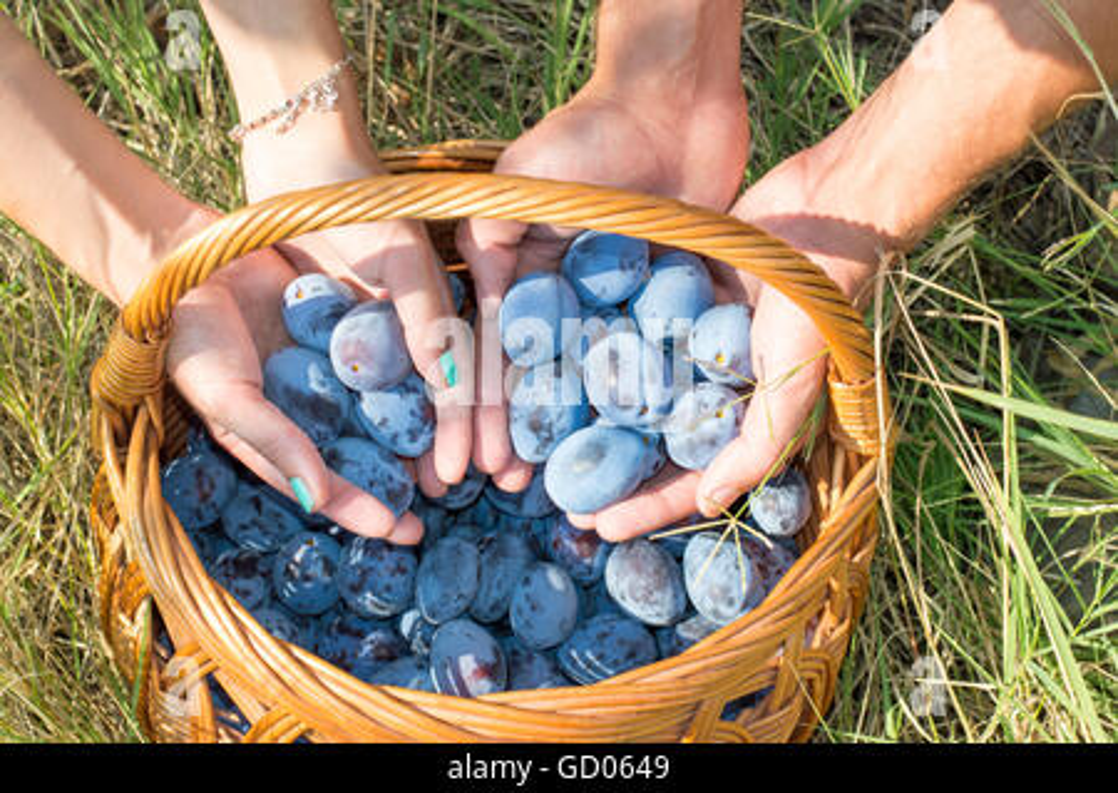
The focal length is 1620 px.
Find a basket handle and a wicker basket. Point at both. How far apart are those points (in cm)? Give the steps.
Basket handle: at (488, 202), depth ≈ 65.6 cm
Wicker basket: at (552, 717), depth ≈ 69.0 cm
Offset in the image plane ≈ 21.7 cm
Depth offset = 69.0 - 65.6 = 3.4 cm
Distance = √(offset in the image plane² + depth offset²) = √(21.7² + 3.4²) = 22.0 cm
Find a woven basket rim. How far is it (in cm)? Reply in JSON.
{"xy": [242, 620], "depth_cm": 71.0}
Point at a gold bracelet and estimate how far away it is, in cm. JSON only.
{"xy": [299, 103], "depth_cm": 84.8}
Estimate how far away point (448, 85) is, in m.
1.060
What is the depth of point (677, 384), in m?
0.816
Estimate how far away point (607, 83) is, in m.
0.910
